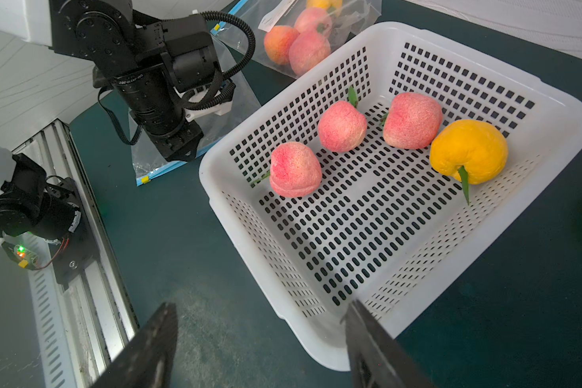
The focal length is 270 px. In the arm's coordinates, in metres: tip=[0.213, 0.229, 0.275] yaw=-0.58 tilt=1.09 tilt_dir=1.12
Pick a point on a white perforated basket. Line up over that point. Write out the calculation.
White perforated basket: at (331, 357)
Spot straight below the gripper: (301, 346)
Gap right in the picture ≈ 0.023 m
Gap up in the picture ≈ -0.006 m
Picture right, in the arm's axes = (cos(yaw), sin(yaw)) = (cos(-0.58), sin(-0.58)) = (0.836, -0.548)
Picture up, in the arm's axes = (-sin(yaw), cos(yaw)) = (0.548, 0.836)
Move = gap right × picture right + gap up × picture up = 0.023 × (0.836, -0.548) + (-0.006) × (0.548, 0.836) = (0.016, -0.018) m
Target = tip + move = (0.213, 0.229) + (0.016, -0.018) = (0.229, 0.211) m
Distance to move = √(0.016² + (-0.018)²) = 0.024 m
Already lined up (within 0.02 m)? 0.024 ≥ 0.02, so no
